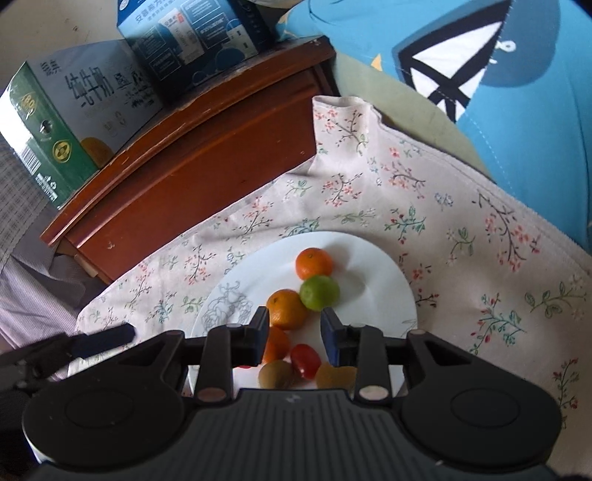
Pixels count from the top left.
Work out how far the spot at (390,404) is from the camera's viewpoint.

Roughly 5.4 cm.

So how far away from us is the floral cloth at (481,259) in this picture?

The floral cloth at (481,259) sits about 16.4 cm away.

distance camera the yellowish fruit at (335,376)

16.4 cm.

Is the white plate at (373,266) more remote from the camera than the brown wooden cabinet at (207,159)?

no

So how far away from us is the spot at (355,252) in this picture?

Looks like 24.0 cm.

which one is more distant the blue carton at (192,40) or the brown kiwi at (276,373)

The blue carton is the farther one.

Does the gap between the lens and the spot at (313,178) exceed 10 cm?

yes

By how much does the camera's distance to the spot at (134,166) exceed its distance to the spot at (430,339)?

Around 20.4 cm, I think.

